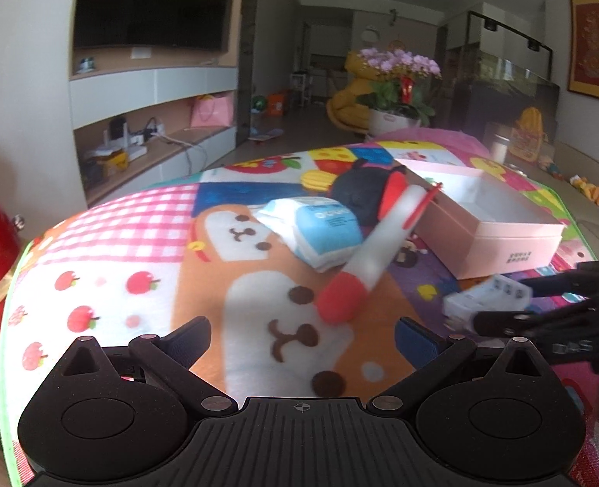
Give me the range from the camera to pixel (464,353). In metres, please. Its depth is about 0.079 metres.
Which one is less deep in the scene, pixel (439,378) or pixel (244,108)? Looks like pixel (439,378).
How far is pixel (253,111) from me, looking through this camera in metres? The depth is 2.758 metres.
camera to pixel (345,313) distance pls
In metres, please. Somewhere near 0.209 metres.
